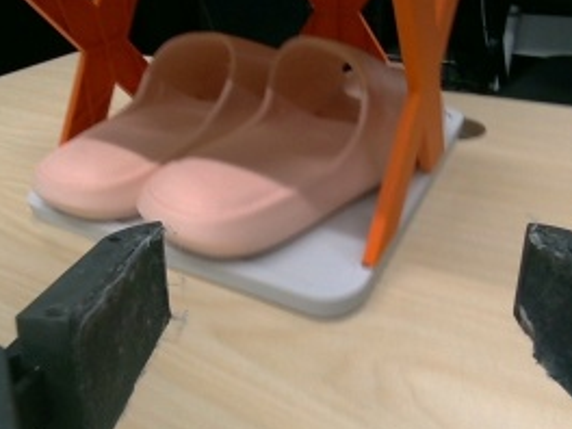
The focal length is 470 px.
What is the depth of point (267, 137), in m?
0.289
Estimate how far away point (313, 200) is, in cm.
25.5
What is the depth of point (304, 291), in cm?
22.5
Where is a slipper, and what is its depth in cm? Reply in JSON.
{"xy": [198, 96], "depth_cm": 37.5}
